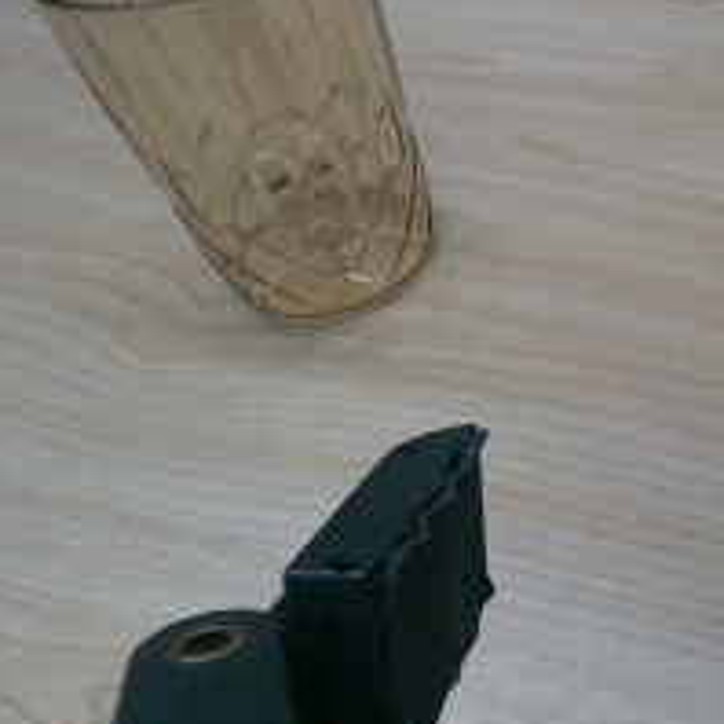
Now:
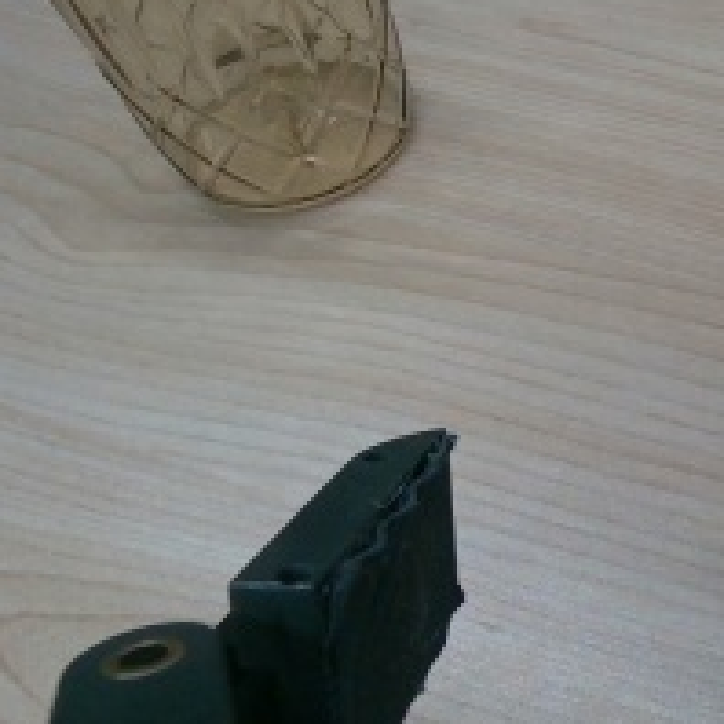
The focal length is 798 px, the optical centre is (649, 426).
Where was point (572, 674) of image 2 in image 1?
[601, 715]
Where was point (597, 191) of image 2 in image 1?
[601, 294]
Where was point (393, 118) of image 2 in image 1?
[420, 236]
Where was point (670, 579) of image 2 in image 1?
[682, 630]
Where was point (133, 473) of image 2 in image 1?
[209, 557]
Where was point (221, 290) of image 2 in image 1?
[276, 393]
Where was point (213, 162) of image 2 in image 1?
[269, 283]
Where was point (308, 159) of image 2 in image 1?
[350, 277]
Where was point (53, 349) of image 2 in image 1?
[131, 450]
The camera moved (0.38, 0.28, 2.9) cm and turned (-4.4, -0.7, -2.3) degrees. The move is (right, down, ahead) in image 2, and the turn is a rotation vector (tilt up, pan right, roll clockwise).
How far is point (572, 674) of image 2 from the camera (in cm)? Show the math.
Match in image 1: (601, 715)
Lens distortion: small
With the camera's turn undone = (601, 715) rotated by (4.4, 0.7, 2.3) degrees = (602, 645)
Shift in x = 602 - 572 = 30 px
Pixels from centre = 602 - 649 = -47 px
Depth = (focal length * move right - pixels from centre * move ahead) / shift = (798 * 0.38 - (-47) * 2.9) / 30 = (303.24 - (-136.3)) / 30 = 439.54 / 30 = 14.7 cm
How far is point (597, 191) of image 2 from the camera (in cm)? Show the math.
Match in image 1: (601, 294)
Lens distortion: small
With the camera's turn undone = (601, 294) rotated by (4.4, 0.7, 2.3) degrees = (617, 229)
Shift in y = 229 - 191 = 38 px
Pixels from centre = 229 - 426 = -197 px
Depth = (focal length * move down - pixels from centre * move ahead) / shift = (798 * 0.28 - (-197) * 2.9) / 38 = (223.44 - (-571.3)) / 38 = 794.74 / 38 = 20.9 cm
